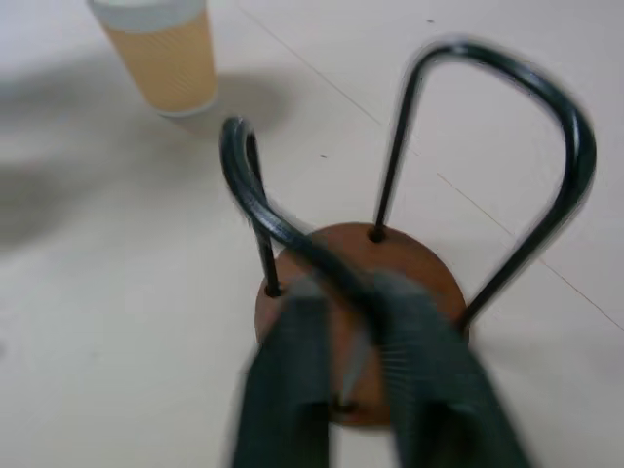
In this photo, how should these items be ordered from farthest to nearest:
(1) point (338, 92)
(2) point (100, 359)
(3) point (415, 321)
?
(1) point (338, 92) > (2) point (100, 359) > (3) point (415, 321)

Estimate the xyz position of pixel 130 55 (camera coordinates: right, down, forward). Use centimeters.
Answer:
(-11.2, -11.3, 23.9)

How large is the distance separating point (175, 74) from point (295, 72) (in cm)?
10.1

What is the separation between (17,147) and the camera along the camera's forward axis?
0.267 m

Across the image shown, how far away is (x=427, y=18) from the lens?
34.9 centimetres

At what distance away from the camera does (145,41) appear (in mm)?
227

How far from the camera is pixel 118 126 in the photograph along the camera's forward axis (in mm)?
278

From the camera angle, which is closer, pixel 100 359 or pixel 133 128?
pixel 100 359

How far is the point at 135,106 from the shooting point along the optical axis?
0.947 ft

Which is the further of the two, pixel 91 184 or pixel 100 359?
pixel 91 184

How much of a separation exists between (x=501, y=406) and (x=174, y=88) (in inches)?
10.42

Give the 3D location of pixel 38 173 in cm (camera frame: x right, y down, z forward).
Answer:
(-18.1, -4.2, 25.4)

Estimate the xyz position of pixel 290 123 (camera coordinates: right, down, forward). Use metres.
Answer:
(-0.013, -0.081, 0.279)

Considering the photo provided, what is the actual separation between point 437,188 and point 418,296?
0.599ft

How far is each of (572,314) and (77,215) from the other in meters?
0.289

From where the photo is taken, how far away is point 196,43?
0.240 metres

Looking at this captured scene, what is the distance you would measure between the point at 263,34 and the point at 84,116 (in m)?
0.165

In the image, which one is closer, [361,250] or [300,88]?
[361,250]

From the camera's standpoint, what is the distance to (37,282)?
20.9cm

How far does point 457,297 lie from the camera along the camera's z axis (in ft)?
0.629

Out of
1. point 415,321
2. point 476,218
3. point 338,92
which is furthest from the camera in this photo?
point 338,92

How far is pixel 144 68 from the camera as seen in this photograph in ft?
0.803

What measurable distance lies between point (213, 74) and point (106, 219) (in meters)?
0.125
